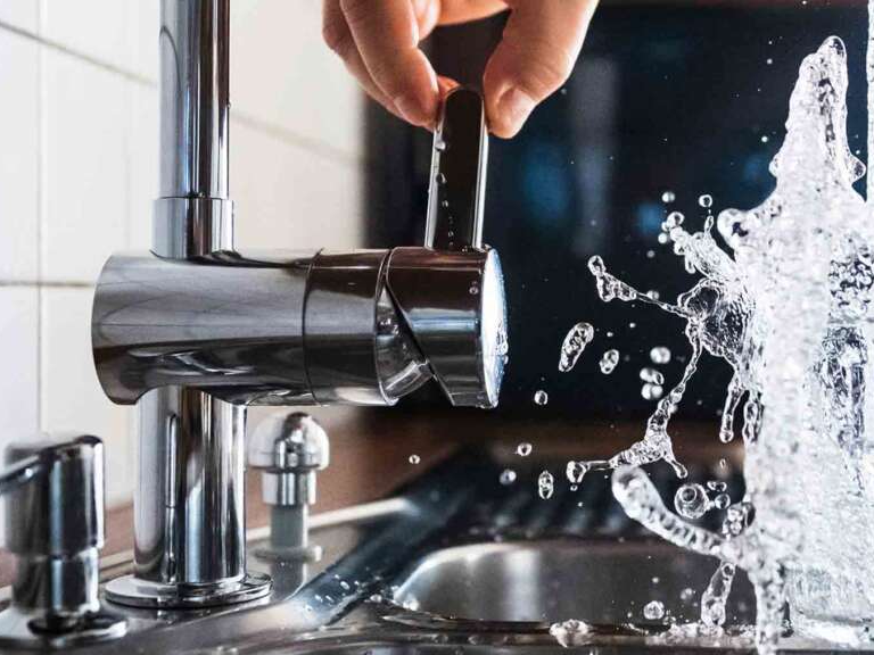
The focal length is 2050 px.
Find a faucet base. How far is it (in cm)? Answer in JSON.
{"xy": [186, 593], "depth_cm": 65.4}
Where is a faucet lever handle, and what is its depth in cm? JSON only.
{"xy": [459, 174], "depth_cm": 67.2}
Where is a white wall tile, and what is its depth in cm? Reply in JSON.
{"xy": [83, 167], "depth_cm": 81.8}
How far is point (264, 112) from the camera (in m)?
1.100
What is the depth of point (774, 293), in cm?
68.4
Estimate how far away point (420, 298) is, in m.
0.610
